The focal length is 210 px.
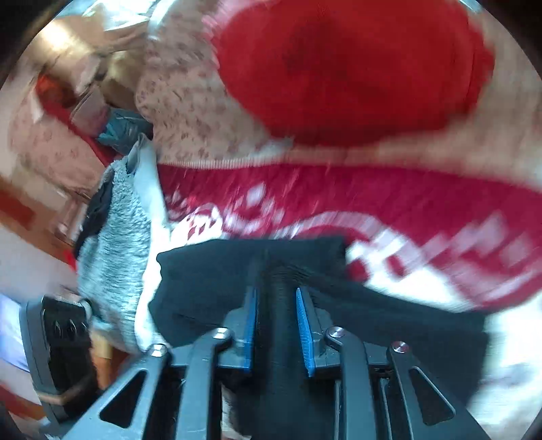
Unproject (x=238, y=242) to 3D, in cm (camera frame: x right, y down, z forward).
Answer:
(-3.4, 0.2, 21.4)

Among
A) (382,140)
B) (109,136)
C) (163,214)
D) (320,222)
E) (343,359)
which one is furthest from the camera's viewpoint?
(109,136)

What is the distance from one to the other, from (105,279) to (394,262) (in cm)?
48.1

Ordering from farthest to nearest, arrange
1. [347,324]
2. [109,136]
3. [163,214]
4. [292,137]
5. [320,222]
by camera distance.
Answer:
[109,136], [163,214], [292,137], [320,222], [347,324]

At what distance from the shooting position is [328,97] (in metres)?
0.21

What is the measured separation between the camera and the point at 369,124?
0.22 m

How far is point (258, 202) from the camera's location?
26.4cm

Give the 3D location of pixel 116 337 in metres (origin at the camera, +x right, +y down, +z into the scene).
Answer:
(-0.359, 0.225, 0.343)

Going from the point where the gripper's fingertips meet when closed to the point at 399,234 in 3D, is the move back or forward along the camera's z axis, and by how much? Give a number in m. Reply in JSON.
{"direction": "forward", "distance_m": 0.021}

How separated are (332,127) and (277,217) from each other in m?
0.15

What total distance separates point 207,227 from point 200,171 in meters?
0.17

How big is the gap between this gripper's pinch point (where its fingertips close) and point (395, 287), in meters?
0.09

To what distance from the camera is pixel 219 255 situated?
0.22m

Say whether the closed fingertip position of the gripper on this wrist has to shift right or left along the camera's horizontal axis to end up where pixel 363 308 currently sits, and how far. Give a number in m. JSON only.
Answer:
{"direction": "right", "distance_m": 0.059}

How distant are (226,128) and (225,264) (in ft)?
1.24

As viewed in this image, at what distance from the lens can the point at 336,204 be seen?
20.1 cm

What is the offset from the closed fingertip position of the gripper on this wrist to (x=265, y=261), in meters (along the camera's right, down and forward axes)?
(-0.007, -0.019, 0.040)

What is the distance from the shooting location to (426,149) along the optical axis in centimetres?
19.6

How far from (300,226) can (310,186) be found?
0.181 feet

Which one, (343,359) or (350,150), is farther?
(350,150)

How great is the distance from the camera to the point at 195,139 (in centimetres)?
50.8

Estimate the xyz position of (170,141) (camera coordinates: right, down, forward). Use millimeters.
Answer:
(-311, -303, 535)

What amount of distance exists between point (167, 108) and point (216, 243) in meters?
0.57

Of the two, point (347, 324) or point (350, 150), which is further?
point (350, 150)

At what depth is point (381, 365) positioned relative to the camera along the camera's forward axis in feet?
0.20

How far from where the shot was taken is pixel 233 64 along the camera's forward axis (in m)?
0.22
